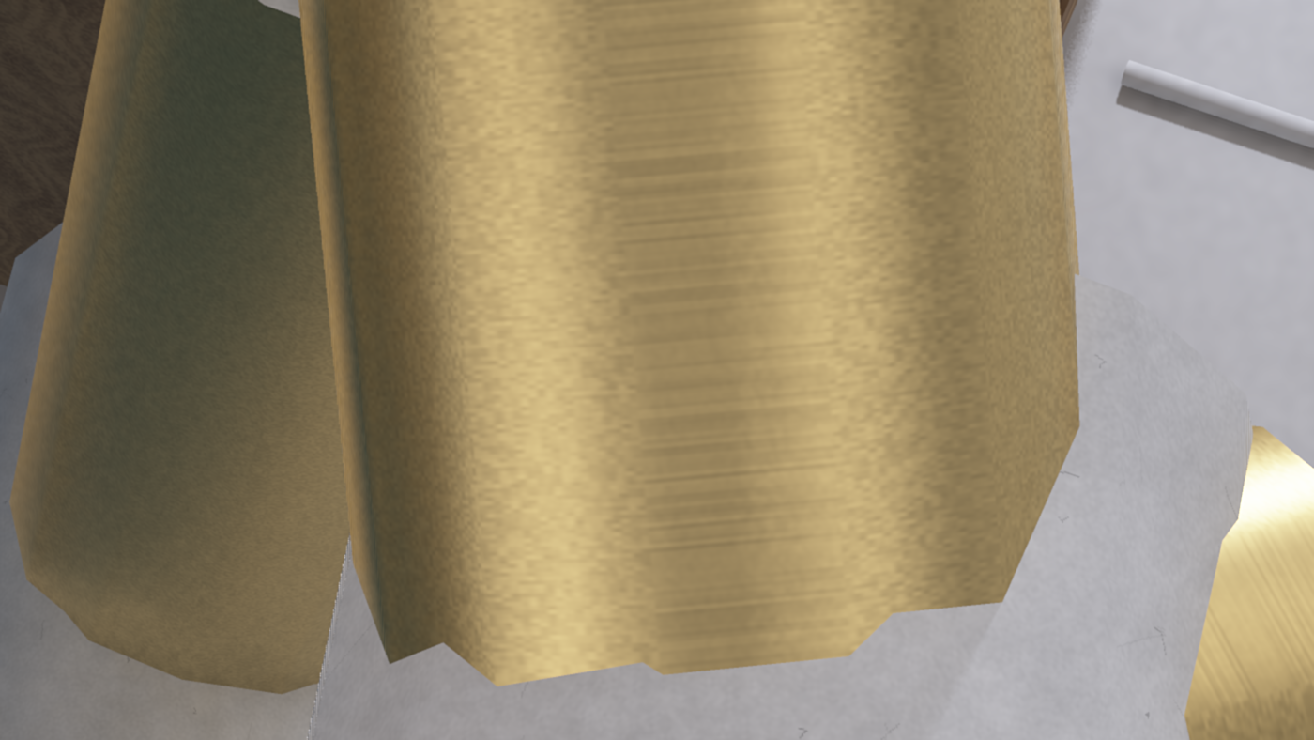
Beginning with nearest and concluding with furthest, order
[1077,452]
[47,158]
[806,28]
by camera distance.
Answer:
[806,28] → [1077,452] → [47,158]

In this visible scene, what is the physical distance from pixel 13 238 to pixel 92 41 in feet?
0.382

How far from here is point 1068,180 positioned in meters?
0.353

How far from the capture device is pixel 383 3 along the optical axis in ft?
1.079

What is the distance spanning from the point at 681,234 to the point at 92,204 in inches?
7.56

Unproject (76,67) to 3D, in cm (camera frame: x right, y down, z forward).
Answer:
(-13.0, -6.8, 71.8)

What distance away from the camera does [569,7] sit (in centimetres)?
31.6

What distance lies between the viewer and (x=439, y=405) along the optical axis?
33.0cm

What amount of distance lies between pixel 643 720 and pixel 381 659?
3.9cm

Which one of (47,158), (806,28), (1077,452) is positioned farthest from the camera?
(47,158)

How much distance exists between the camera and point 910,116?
32.2cm

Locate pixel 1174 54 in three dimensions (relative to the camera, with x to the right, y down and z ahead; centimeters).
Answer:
(14.0, -8.5, 86.5)

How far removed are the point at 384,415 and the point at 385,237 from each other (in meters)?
0.019

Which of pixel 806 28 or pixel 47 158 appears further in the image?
pixel 47 158

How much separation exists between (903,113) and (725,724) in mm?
64

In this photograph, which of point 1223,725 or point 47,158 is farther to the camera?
point 47,158

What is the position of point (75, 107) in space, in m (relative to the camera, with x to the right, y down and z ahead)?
(-0.134, -0.060, 0.734)

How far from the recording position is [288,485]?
0.509 metres

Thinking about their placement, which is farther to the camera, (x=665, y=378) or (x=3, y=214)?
(x=3, y=214)

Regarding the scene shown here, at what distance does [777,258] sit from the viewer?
31.8cm

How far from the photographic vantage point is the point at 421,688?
1.099ft

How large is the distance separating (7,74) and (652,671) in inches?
17.68

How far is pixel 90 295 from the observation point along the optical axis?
499 mm
